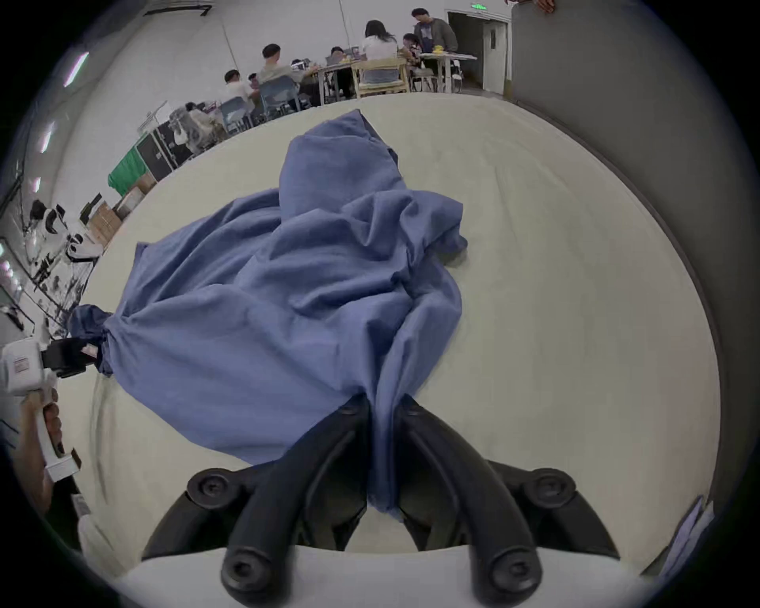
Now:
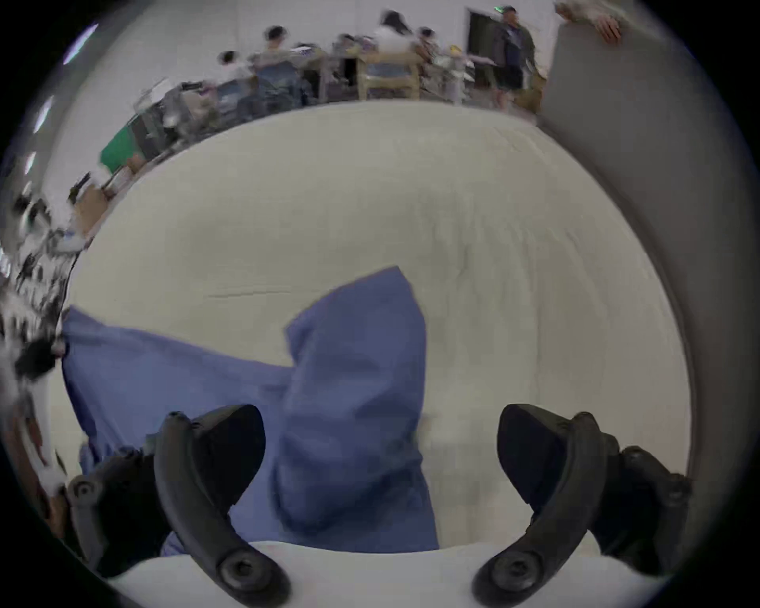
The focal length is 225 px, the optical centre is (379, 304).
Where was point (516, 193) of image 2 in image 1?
[480, 134]
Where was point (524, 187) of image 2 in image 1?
[488, 132]
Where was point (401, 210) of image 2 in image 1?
[396, 143]
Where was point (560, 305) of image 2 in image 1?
[513, 174]
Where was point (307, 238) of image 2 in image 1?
hidden
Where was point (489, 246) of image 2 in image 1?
[456, 152]
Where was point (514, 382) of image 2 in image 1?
[481, 198]
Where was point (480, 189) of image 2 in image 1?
[452, 132]
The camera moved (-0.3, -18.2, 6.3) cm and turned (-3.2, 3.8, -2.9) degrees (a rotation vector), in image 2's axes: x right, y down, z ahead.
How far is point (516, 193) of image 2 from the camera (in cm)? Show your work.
Match in image 1: (480, 134)
Lens distortion: too large to triangulate
Estimated depth ≈ 25.8 cm
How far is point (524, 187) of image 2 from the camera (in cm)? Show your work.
Match in image 1: (488, 132)
Lens distortion: too large to triangulate
Estimated depth ≈ 26.6 cm
